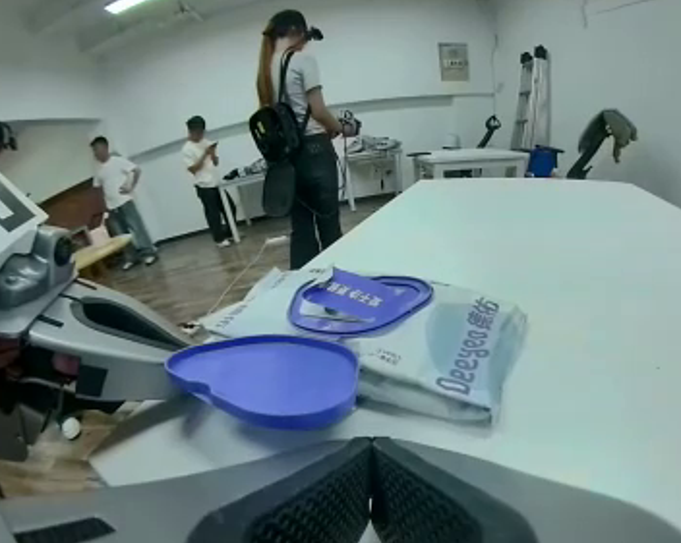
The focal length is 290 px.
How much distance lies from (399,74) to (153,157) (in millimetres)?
3575

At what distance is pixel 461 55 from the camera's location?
341.4 centimetres

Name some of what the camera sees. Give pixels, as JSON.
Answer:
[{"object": "pack", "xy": [453, 341]}, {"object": "lid", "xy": [260, 377]}]

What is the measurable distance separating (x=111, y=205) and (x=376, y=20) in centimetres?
404.2

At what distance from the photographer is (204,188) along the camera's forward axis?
3.154m

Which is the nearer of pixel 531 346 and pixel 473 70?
pixel 531 346

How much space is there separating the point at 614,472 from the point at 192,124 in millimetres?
3726

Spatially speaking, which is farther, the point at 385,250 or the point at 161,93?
the point at 161,93

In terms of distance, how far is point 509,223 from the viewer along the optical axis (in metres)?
0.384

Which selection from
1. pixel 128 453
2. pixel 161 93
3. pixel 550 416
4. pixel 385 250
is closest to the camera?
pixel 550 416

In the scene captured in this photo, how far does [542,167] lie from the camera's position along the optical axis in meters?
1.977

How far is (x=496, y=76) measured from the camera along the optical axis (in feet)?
11.451

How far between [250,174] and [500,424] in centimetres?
363.3

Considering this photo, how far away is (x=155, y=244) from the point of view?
4.253 m

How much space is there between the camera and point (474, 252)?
1.024 feet

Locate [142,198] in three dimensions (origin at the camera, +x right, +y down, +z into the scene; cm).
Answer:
(-294.7, -110.7, 392.5)

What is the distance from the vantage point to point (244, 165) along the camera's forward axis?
156.82 inches

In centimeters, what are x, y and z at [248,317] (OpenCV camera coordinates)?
(-7.2, 3.5, 22.2)
